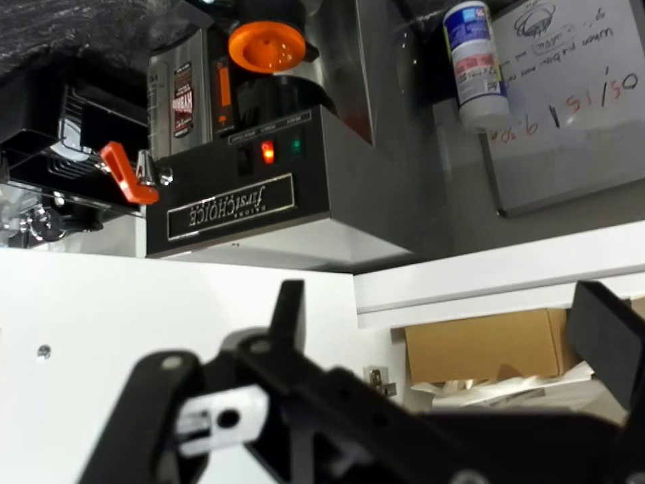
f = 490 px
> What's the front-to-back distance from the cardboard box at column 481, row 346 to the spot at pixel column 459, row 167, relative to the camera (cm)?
32.2
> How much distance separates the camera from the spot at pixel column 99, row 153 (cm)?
95.9
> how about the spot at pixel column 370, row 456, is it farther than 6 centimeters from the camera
yes
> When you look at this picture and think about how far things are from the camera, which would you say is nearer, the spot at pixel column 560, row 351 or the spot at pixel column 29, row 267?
spot at pixel column 29, row 267
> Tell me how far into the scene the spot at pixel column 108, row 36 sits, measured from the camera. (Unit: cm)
85.8
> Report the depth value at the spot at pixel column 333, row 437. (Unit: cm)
8.5
